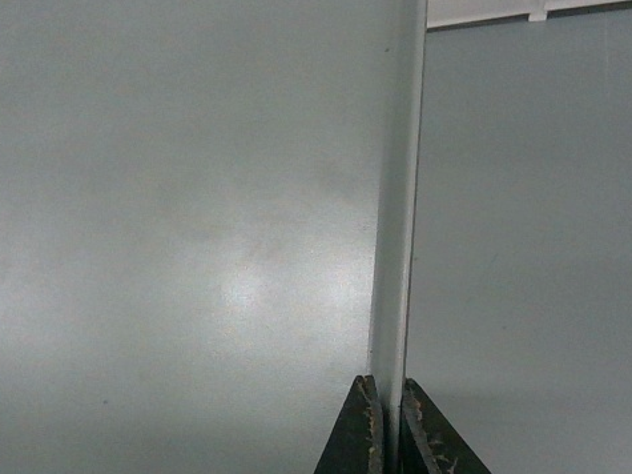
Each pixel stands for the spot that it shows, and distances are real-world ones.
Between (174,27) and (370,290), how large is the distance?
0.095 m

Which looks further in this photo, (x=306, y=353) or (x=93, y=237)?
(x=93, y=237)

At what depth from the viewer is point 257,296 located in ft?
0.384

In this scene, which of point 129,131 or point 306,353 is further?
point 129,131

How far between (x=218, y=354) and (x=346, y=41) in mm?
83

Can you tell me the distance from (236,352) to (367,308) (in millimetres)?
30

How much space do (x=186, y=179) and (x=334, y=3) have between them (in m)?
0.061

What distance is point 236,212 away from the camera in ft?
0.416

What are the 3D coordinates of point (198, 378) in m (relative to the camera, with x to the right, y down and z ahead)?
(-0.026, 0.031, 0.116)

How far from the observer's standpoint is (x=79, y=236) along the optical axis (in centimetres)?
13.7

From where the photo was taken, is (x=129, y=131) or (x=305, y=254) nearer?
(x=305, y=254)

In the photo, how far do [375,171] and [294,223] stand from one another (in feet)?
0.071

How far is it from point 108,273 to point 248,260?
0.118ft

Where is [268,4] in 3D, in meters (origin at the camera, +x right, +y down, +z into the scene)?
(-0.013, -0.062, 0.148)

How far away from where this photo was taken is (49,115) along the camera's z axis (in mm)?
156

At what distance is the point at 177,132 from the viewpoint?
141mm

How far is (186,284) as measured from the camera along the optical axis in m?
0.123

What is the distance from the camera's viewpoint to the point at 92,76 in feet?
0.513

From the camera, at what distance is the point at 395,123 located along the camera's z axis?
0.406 ft

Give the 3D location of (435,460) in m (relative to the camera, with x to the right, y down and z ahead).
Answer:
(0.017, 0.031, 0.072)

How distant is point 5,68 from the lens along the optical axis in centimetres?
16.8
